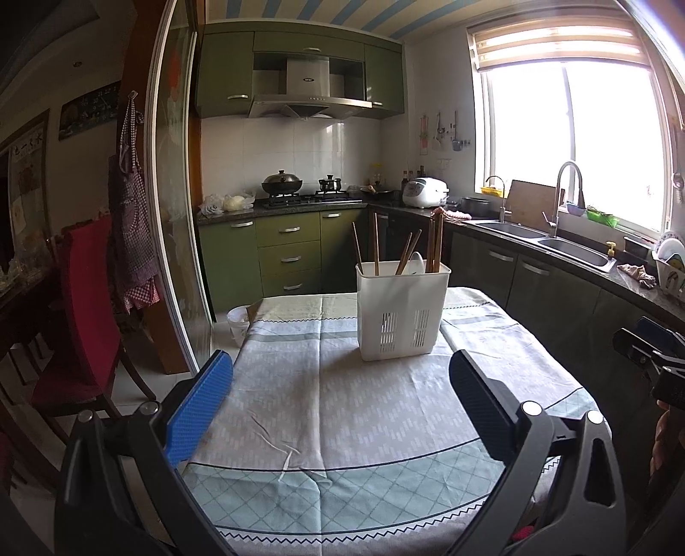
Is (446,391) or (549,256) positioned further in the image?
(549,256)

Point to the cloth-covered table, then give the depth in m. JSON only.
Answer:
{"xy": [343, 406], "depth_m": 0.343}

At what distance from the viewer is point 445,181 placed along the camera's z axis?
1.873 meters

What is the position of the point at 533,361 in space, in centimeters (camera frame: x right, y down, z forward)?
(36.7, 15.4, 38.5)

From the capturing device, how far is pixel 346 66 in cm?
175.9

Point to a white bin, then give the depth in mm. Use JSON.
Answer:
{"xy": [238, 325], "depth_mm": 1521}

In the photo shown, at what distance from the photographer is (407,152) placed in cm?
209.6

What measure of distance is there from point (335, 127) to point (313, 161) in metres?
0.418

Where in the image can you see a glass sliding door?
(171, 214)

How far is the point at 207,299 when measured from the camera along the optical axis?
1782 mm

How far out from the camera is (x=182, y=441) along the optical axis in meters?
0.062

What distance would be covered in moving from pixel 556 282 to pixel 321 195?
1.823 meters

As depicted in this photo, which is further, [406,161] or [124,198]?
[406,161]

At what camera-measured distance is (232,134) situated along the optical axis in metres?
1.865

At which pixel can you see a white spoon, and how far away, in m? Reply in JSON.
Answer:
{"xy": [416, 262], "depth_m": 0.421}

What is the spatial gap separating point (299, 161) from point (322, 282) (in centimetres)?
111.4

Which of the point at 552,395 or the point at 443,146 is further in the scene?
the point at 443,146

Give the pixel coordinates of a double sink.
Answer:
(552, 248)

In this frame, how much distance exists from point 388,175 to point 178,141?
1.870m

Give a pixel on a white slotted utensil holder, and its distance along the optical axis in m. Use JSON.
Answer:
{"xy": [403, 310], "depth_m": 0.397}

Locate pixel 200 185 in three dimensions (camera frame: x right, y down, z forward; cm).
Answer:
(-115.8, -78.4, 185.7)

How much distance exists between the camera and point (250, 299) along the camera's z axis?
1911 mm

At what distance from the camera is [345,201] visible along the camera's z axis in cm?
197.2
